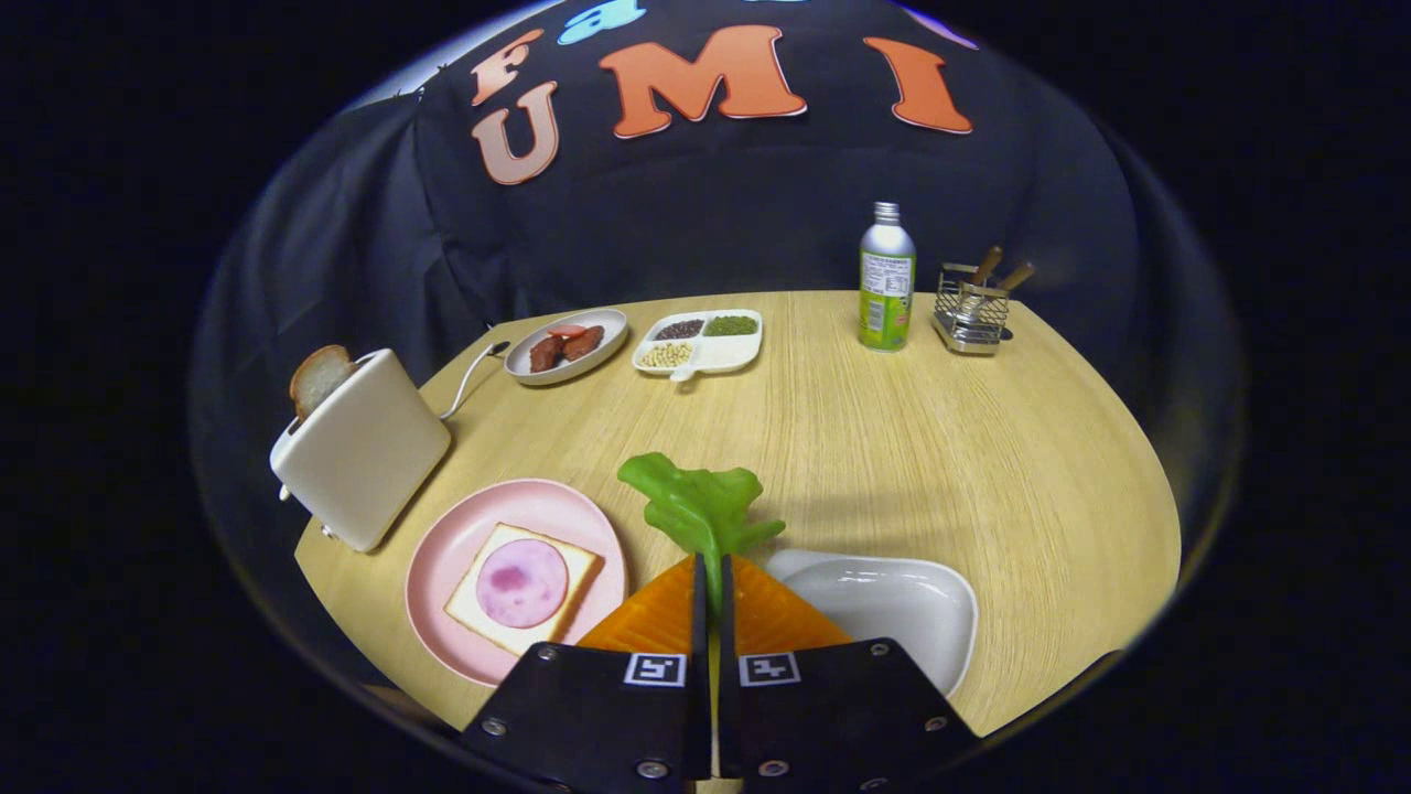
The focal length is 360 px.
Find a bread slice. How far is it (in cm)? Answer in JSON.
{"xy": [585, 564], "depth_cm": 19.6}
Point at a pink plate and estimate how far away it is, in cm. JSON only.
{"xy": [541, 505], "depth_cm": 26.1}
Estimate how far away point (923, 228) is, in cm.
48.7
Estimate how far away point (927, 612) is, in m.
0.144
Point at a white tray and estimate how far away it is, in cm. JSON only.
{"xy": [722, 354], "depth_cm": 41.1}
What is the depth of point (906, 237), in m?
0.281
